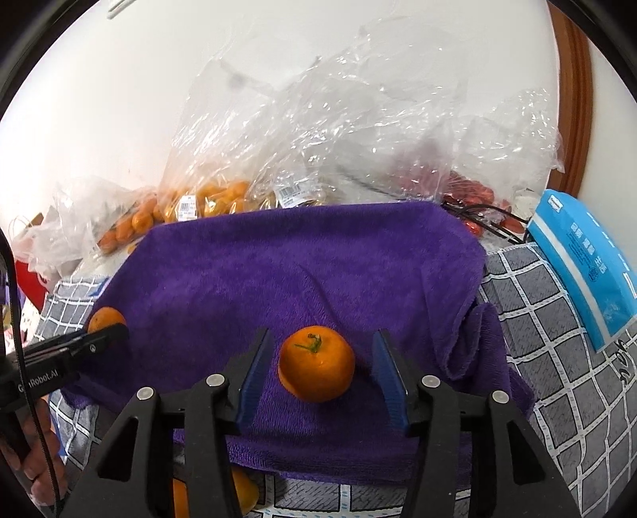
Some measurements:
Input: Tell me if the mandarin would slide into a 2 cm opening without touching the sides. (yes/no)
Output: no
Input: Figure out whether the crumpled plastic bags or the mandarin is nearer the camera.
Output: the mandarin
